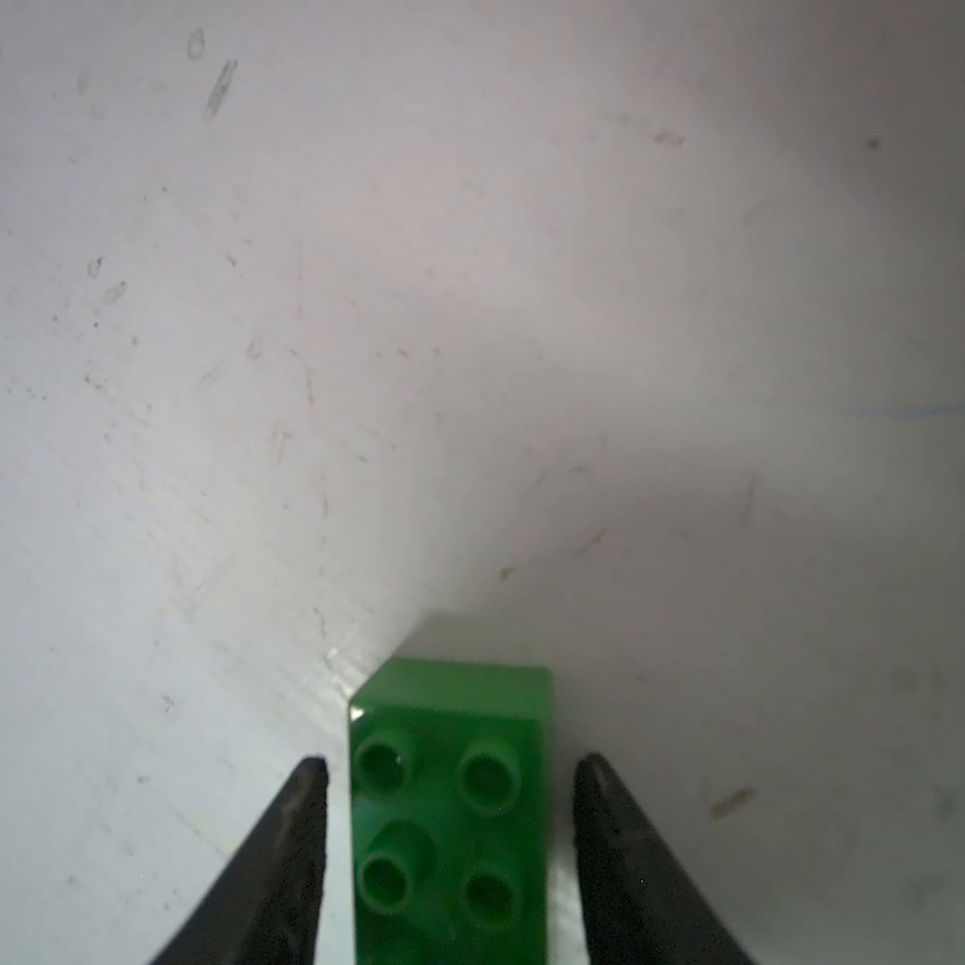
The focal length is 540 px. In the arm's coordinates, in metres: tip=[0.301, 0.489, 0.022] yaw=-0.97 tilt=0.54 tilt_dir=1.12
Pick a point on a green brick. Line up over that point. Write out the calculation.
Green brick: at (448, 725)
Spot straight below the gripper: (455, 785)
Gap right in the image ≈ 0.002 m
Gap up in the image ≈ 0.016 m
Image right, in the arm's axes = (cos(yaw), sin(yaw)) = (cos(-0.97), sin(-0.97)) = (0.565, -0.825)
Image up, in the arm's axes = (-sin(yaw), cos(yaw)) = (0.825, 0.565)
Move = gap right × image right + gap up × image up = 0.002 × (0.565, -0.825) + 0.016 × (0.825, 0.565) = (0.014, 0.007) m
Target = tip + move = (0.301, 0.489) + (0.014, 0.007) = (0.315, 0.496) m
Length of the move = √(0.014² + 0.007²) = 0.016 m
Lined up to begin with (within 0.02 m)? 0.016 < 0.02, so yes
